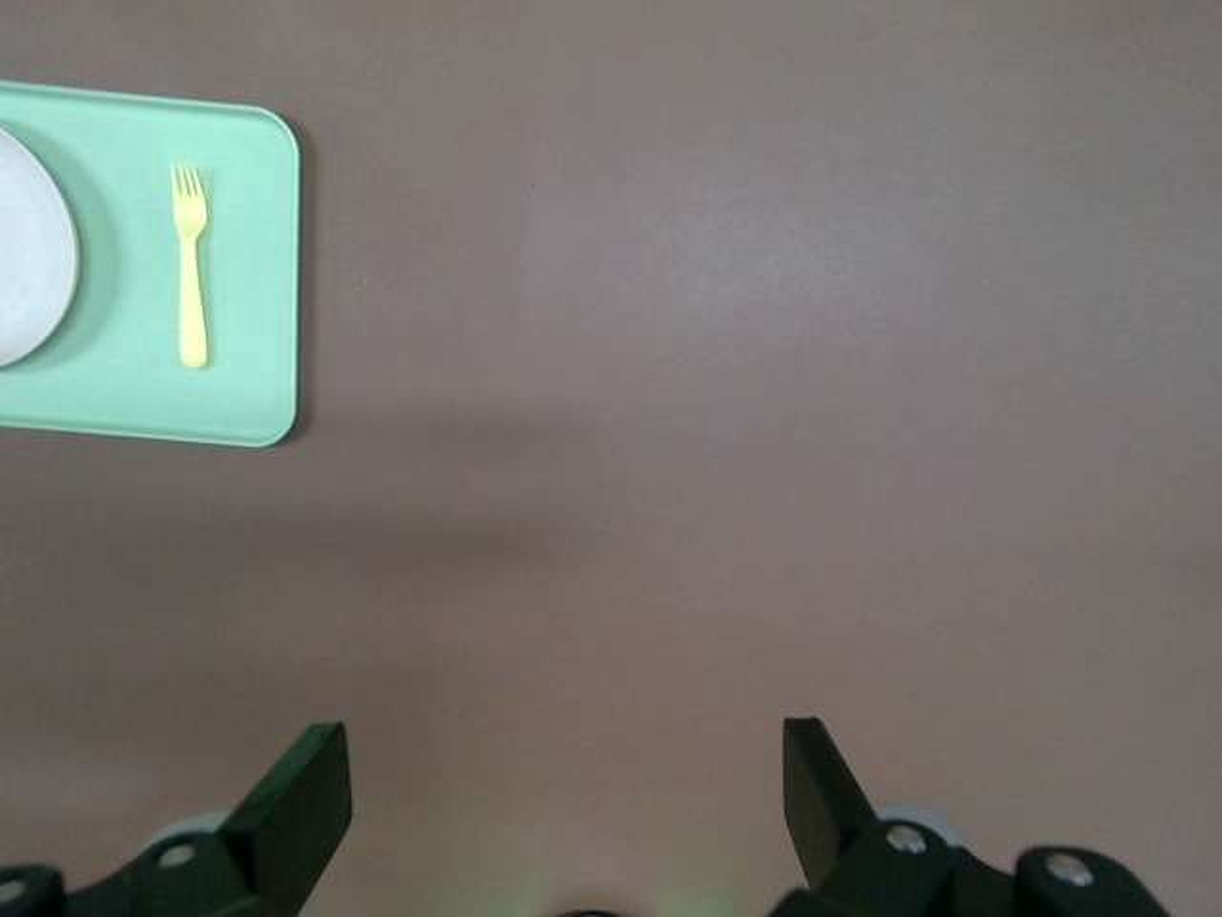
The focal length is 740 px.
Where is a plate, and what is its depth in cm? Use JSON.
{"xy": [35, 220], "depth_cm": 58.3}
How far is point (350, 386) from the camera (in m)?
0.611
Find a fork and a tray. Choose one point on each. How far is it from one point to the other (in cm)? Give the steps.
Fork: pixel (184, 176), depth ≈ 57.9 cm
Tray: pixel (107, 373), depth ≈ 61.0 cm
Gap in the image plane ≈ 17.3 cm
Depth gap = 61.0 - 57.9 = 3.1 cm
Distance = √(gap in the image plane² + depth gap²) = √(17.3² + 3.1²) = 17.6 cm
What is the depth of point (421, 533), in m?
0.635
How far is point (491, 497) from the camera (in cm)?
62.8
